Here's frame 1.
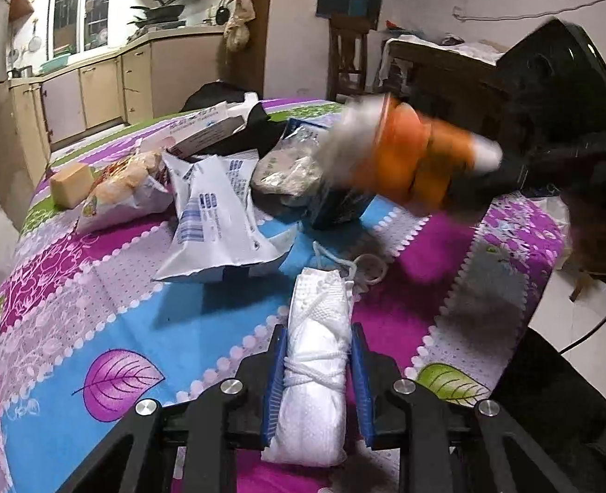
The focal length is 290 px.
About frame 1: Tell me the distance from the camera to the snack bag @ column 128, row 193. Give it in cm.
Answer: 18.5 centimetres
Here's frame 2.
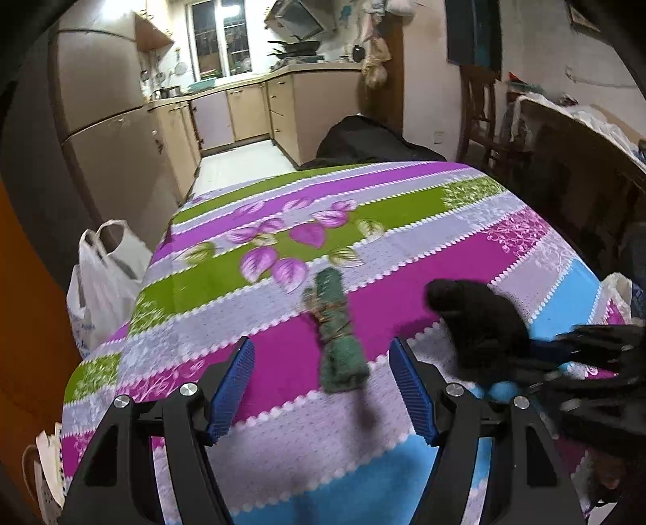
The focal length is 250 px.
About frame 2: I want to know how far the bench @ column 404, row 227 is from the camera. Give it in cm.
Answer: 27.0 centimetres
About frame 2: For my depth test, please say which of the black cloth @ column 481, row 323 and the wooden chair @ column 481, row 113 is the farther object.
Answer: the wooden chair
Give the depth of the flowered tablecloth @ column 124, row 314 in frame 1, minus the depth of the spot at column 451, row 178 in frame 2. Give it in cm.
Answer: -23.1 centimetres
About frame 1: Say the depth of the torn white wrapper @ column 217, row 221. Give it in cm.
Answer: 15.4 centimetres
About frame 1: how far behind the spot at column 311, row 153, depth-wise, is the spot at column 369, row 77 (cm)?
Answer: 162.1 centimetres
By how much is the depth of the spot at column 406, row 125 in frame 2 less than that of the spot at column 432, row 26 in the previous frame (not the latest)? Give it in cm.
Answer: 34.0 centimetres
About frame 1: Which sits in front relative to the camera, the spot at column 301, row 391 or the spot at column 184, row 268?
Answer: the spot at column 301, row 391
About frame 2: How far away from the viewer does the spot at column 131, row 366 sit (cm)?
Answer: 16.2 centimetres
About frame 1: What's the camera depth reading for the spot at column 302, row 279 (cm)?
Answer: 12.8 centimetres
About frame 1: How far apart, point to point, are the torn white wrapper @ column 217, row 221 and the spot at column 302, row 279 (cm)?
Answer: 6.1 centimetres
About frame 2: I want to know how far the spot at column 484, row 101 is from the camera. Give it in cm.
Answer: 114.2 centimetres
